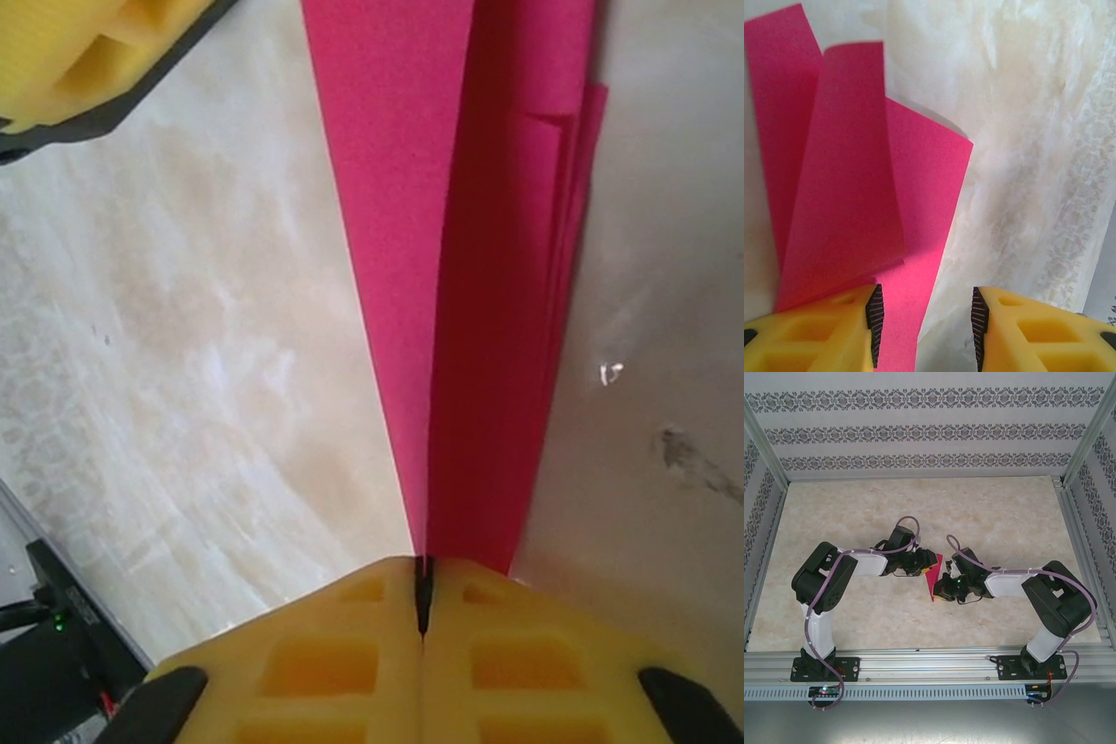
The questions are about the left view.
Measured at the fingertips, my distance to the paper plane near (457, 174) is 0.06 m.
